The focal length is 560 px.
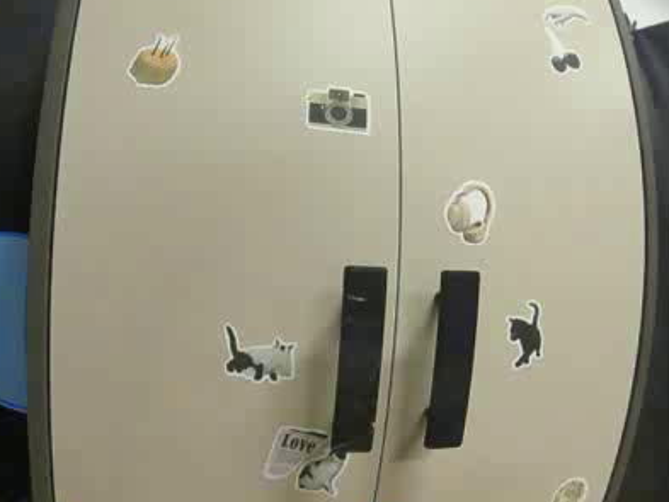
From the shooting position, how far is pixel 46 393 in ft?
1.092

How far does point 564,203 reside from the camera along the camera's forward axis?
43.3 centimetres

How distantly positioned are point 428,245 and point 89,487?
32.4 centimetres

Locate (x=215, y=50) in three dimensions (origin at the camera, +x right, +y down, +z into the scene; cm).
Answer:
(-8.2, -17.1, 37.4)

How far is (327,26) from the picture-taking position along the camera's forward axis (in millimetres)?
395

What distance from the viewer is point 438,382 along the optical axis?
34.9 cm

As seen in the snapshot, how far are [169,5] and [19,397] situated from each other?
0.642m

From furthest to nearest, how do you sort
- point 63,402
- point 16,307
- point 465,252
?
point 16,307, point 465,252, point 63,402

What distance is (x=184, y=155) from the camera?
364mm

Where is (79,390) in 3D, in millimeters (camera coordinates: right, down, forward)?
(-175, 112, 339)

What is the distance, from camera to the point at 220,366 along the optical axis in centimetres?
36.2

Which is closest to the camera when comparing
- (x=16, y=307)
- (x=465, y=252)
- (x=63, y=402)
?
(x=63, y=402)

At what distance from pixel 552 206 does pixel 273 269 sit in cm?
23.9

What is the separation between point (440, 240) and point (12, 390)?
2.132 ft

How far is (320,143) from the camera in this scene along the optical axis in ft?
1.267

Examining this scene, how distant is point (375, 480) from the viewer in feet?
1.264

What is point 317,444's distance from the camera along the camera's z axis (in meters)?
0.375

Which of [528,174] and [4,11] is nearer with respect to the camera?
[528,174]

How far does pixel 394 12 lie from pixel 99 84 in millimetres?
244

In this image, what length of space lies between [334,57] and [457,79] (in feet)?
0.337

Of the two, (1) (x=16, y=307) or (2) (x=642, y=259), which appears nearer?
(2) (x=642, y=259)

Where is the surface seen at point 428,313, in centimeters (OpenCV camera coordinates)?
(7.0, 5.1, 39.5)

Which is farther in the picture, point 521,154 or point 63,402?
point 521,154
